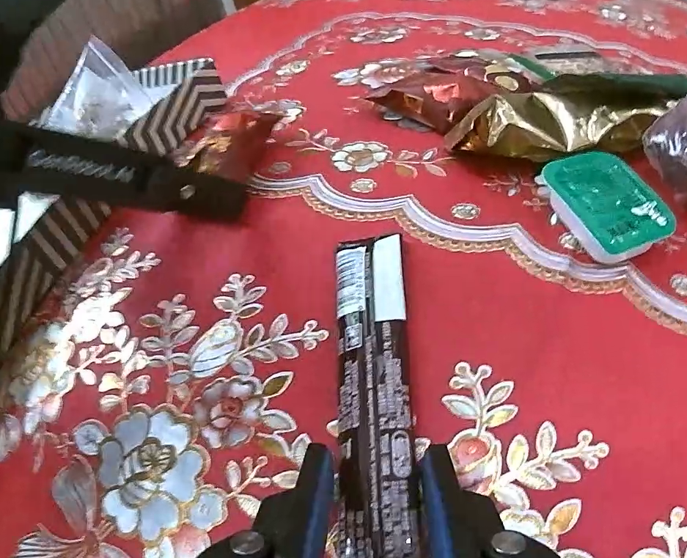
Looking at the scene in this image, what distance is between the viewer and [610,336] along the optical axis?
0.13 m

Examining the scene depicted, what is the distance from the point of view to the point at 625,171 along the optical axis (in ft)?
0.52

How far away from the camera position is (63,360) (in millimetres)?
185

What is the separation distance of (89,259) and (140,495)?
148 millimetres

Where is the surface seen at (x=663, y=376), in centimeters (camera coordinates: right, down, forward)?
(10.6, 2.9, 12.0)

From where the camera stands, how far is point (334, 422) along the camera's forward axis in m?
0.14

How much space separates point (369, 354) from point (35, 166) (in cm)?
11.5

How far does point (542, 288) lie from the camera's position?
153mm

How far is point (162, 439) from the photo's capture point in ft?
0.48

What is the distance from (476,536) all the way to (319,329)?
0.328ft

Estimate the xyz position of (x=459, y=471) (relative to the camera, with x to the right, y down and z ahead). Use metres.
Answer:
(0.033, 0.055, 0.118)

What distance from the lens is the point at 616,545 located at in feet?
0.30

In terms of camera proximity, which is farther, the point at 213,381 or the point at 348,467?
the point at 213,381

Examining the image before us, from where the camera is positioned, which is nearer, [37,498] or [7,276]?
[37,498]

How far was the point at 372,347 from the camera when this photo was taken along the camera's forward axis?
14.2 cm

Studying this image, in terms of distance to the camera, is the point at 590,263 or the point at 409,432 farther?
the point at 590,263

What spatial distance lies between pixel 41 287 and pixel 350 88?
0.23 metres

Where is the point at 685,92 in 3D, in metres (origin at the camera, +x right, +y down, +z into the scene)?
(0.167, -0.102, 0.166)

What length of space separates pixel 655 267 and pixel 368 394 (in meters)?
0.12

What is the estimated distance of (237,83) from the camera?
33.9 centimetres

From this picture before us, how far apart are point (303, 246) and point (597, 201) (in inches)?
4.77

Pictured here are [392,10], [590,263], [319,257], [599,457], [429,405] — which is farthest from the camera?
[392,10]

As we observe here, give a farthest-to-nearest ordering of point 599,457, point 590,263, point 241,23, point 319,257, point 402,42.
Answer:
point 241,23, point 402,42, point 319,257, point 590,263, point 599,457
